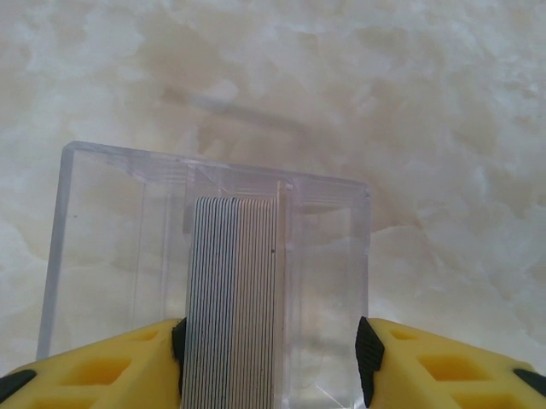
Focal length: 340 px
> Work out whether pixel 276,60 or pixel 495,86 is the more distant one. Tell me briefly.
Pixel 495,86.
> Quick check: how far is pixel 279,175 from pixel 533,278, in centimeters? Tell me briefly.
Somewhere around 16.2 centimetres.
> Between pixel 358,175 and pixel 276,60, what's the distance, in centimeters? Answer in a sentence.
I get 7.5 centimetres.
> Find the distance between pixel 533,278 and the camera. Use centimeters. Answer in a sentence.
The depth is 19.4 centimetres.
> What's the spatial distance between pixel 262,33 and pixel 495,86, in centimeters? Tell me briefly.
About 14.9 centimetres.
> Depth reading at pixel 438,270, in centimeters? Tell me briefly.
Looks like 18.1 centimetres.
